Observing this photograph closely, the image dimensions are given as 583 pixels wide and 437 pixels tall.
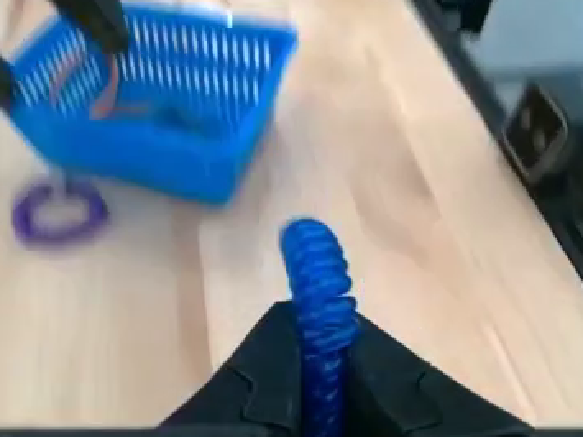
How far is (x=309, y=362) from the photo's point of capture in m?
0.086

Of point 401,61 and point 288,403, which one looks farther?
point 401,61

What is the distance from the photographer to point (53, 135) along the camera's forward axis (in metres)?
0.290

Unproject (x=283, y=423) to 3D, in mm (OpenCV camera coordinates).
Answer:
(-1, 24, 61)

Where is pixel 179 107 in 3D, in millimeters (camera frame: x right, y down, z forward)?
(-76, -75, 360)

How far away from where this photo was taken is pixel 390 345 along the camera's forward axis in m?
0.083

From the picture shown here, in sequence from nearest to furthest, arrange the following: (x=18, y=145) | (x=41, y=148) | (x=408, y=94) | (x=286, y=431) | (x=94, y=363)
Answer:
(x=286, y=431) < (x=94, y=363) < (x=41, y=148) < (x=18, y=145) < (x=408, y=94)

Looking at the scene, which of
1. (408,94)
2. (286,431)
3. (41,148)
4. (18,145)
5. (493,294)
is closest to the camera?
(286,431)

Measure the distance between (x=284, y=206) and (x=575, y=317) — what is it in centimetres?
16.1

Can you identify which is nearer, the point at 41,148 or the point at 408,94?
the point at 41,148

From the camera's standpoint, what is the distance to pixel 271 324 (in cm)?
9.3

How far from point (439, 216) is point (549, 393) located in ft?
0.359

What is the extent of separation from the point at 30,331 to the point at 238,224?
0.400ft

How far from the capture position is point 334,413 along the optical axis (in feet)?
0.274

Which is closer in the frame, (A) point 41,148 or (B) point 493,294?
(B) point 493,294

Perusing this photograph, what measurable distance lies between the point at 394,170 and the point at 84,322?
20.0 cm

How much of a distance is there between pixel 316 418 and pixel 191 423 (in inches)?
1.17

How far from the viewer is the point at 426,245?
0.968ft

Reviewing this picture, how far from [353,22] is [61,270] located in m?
0.301

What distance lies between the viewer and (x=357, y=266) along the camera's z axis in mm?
285

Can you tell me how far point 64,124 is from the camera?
0.277 metres

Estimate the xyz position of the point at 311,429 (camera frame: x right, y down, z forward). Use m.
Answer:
(0.003, 0.034, 0.084)

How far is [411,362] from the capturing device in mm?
77
